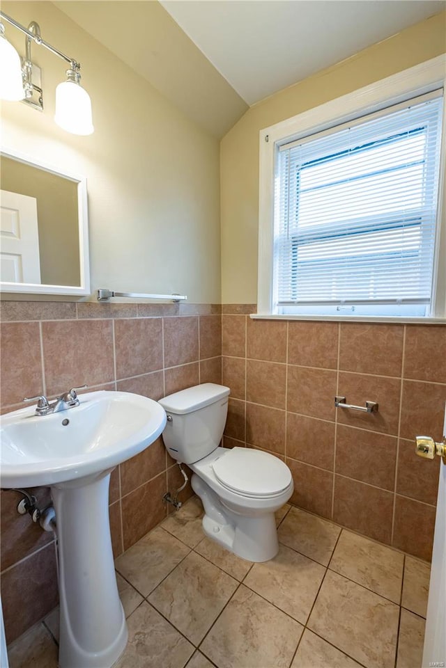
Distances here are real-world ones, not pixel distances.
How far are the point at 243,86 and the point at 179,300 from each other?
121cm

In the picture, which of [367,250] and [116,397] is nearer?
[116,397]

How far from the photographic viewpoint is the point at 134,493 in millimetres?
1350

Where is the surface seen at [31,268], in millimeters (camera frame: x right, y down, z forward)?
(-667, -227, 945)

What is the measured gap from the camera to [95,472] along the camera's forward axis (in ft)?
2.15

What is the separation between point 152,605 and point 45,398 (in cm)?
97

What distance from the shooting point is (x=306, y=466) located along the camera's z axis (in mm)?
1584

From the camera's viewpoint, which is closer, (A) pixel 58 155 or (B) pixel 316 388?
(A) pixel 58 155

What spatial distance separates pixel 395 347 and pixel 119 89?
5.56ft

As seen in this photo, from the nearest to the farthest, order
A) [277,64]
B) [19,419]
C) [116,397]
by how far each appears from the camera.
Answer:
[19,419], [116,397], [277,64]

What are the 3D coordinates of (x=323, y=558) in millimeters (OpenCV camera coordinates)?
(492, 1099, 1325)

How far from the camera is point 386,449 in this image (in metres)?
1.33

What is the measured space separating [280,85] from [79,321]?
1.60 m

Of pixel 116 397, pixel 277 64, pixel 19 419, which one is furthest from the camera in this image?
pixel 277 64

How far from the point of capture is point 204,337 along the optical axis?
5.62 ft

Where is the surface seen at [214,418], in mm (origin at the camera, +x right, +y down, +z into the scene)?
(-45, 479, 1532)

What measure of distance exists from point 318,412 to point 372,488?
17.3 inches

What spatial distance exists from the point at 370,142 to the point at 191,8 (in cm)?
96

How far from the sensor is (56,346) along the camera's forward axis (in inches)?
40.3

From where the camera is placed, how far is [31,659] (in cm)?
94

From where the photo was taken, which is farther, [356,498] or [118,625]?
[356,498]

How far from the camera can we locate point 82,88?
99cm

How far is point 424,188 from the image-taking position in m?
1.22
